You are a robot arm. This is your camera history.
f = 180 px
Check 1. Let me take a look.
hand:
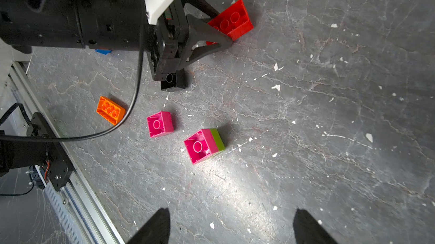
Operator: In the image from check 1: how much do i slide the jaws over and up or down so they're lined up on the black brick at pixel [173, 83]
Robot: Left: 0.095 m, then up: 0.009 m
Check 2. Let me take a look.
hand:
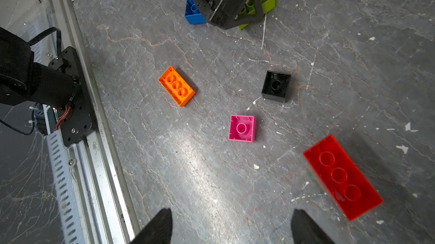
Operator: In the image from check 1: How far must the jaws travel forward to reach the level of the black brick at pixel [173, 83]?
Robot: 0.196 m
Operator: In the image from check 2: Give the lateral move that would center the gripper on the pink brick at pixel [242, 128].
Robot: Right: 0.008 m
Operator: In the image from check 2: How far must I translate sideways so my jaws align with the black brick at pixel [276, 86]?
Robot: Right: 0.053 m
